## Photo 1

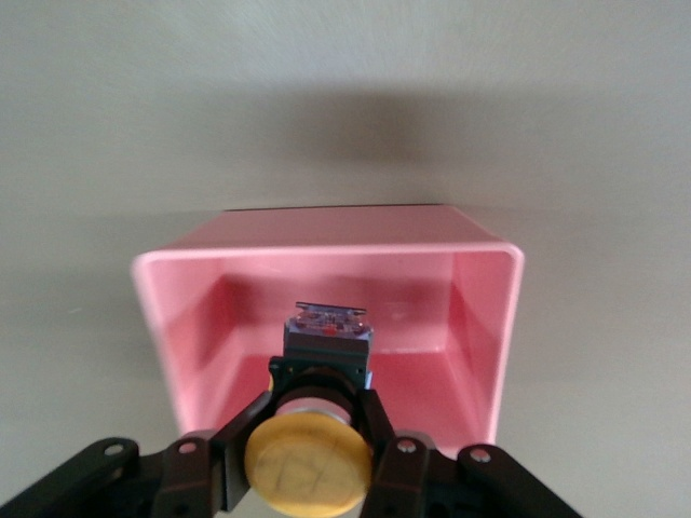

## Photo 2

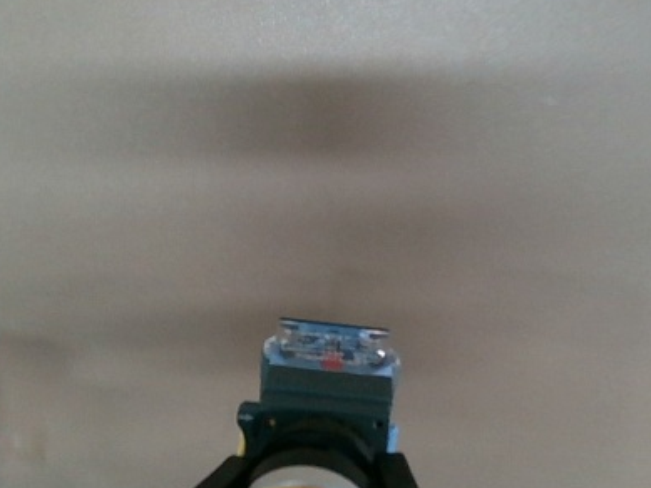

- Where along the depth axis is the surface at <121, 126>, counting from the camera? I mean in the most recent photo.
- 0.249 m
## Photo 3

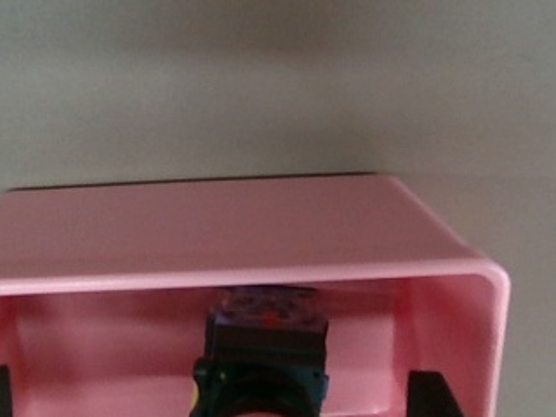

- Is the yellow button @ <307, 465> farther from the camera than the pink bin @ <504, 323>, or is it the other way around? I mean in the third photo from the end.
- the pink bin
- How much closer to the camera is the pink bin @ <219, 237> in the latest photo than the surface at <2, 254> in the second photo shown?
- 0.101 m
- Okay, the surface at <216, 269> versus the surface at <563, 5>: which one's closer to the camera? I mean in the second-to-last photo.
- the surface at <563, 5>
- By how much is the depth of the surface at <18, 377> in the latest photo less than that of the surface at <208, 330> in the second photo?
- 0.047 m
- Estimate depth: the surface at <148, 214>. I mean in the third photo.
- 0.182 m
